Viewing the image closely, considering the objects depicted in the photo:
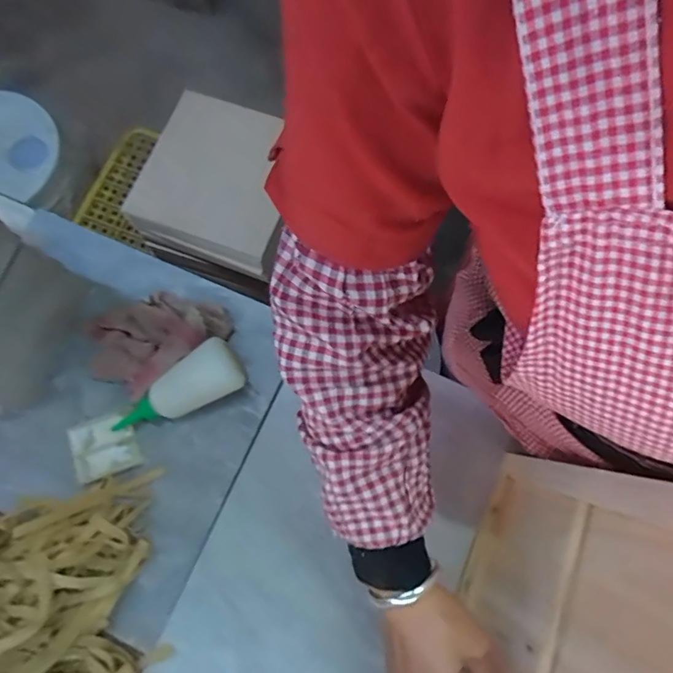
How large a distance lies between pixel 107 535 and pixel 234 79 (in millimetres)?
1568

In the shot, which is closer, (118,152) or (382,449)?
(382,449)

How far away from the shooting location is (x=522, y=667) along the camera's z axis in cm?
38.1

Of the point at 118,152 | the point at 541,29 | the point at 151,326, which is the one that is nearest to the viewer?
the point at 541,29

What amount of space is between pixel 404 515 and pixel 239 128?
1.660 ft

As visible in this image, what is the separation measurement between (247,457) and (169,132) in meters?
0.414

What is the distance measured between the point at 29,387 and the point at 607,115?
0.610 m

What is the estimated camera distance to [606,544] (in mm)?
337

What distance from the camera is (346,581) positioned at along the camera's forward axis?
0.542m

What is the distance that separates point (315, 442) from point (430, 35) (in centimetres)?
26.1

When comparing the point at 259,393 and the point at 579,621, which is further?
the point at 259,393

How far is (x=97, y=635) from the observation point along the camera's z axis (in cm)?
52.2

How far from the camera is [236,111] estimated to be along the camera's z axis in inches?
24.44

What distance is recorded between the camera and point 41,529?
1.627ft

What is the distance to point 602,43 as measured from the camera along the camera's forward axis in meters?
0.136

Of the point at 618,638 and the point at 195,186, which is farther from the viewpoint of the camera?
the point at 195,186

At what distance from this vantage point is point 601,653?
302mm

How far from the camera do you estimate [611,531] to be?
33.7 centimetres

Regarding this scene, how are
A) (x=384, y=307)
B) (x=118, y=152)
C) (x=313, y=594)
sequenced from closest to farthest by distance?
(x=384, y=307)
(x=313, y=594)
(x=118, y=152)

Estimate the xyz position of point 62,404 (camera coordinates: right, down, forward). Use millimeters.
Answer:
(-326, 81, 589)

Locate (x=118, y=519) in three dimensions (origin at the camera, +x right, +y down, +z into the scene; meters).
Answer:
(-0.236, 0.198, 0.534)

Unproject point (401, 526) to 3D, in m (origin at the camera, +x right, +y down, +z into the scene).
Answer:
(0.045, 0.132, 0.344)

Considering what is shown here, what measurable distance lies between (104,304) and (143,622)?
373mm
